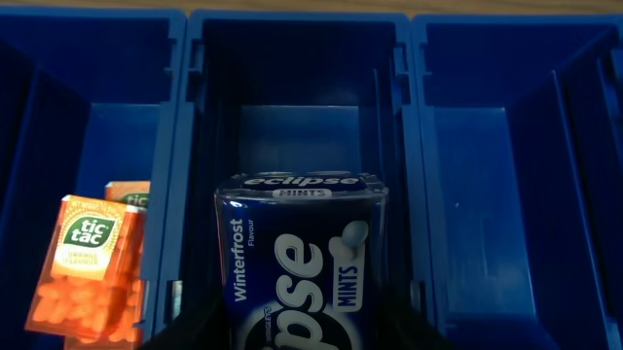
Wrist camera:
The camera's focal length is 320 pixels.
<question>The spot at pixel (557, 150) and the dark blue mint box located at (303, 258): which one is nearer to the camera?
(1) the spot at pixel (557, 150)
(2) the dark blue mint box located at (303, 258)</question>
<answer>(2)</answer>
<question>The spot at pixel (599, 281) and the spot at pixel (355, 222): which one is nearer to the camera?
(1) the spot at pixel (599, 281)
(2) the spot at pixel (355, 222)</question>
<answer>(2)</answer>
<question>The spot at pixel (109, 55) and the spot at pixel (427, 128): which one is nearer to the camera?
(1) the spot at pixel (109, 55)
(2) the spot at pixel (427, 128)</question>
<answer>(2)</answer>
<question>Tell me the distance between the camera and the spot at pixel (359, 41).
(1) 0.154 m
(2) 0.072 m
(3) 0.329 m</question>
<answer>(1)</answer>
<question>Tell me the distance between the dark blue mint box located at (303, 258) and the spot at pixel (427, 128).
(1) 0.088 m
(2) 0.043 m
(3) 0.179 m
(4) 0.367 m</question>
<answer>(1)</answer>
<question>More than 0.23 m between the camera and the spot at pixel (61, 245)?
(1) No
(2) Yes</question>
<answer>(1)</answer>
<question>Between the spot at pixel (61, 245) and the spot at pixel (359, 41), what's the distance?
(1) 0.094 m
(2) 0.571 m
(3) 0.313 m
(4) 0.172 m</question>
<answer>(4)</answer>
